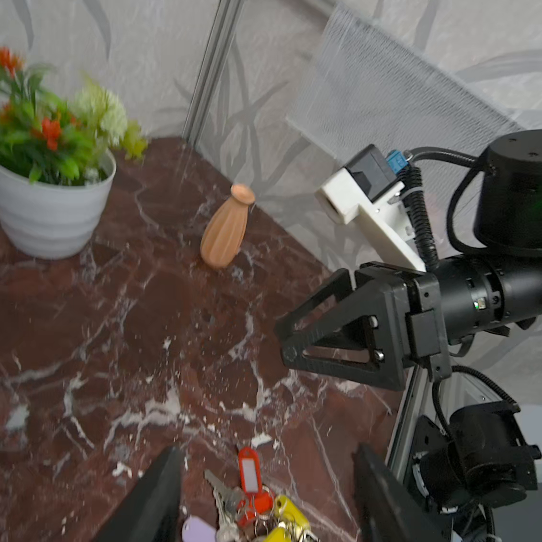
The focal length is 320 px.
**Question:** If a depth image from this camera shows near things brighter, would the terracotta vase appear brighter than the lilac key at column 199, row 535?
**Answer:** no

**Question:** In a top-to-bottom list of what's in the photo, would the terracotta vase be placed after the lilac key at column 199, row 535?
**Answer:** no

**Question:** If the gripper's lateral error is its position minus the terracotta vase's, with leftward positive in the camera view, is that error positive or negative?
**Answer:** negative

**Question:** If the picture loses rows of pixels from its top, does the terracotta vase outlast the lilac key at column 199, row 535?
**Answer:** no

